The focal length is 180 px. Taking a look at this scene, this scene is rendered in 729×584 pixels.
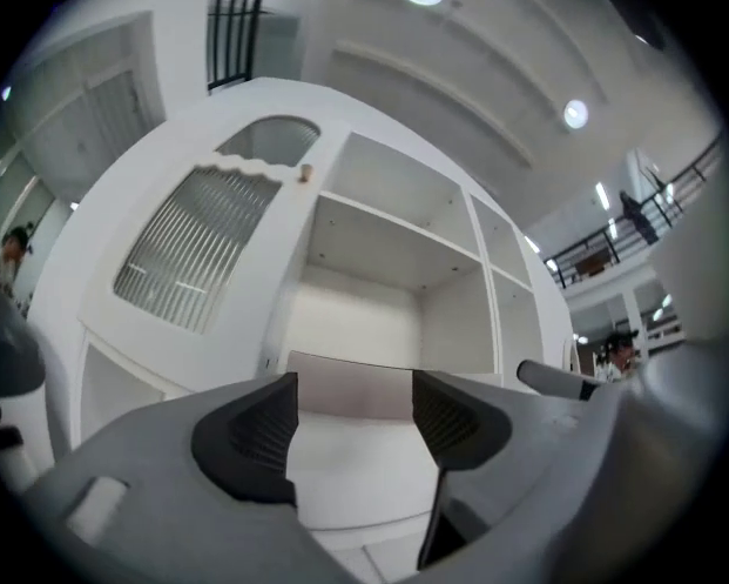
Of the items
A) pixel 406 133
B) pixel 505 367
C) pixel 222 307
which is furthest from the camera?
pixel 406 133

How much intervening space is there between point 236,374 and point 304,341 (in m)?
0.28

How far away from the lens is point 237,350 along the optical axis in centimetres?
15.5

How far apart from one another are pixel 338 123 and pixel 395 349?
66.9cm

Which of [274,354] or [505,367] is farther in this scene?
[505,367]

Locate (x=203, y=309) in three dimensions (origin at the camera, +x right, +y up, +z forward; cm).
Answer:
(-18.1, -2.1, 15.8)

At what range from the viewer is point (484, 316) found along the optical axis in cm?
34.7

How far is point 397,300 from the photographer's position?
56.0 cm

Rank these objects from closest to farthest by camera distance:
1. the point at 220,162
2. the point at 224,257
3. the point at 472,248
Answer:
1. the point at 224,257
2. the point at 220,162
3. the point at 472,248

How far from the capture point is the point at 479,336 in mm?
346

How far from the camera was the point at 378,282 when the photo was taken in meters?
0.55

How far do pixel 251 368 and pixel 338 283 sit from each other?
37.0cm

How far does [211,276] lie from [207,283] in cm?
1.0

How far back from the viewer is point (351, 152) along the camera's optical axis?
0.46 m

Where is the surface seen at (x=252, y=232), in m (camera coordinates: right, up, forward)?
(-0.150, 0.080, 0.207)

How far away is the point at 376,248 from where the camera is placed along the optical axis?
0.40 m

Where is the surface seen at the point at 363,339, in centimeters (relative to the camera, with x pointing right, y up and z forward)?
(-0.3, -13.0, 48.0)

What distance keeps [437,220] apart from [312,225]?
49.4cm

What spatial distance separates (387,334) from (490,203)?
155.1 cm

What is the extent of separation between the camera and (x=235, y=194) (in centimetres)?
21.5

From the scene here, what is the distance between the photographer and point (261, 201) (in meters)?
0.23

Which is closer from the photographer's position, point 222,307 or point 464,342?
point 222,307

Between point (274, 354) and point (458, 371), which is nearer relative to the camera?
point (274, 354)
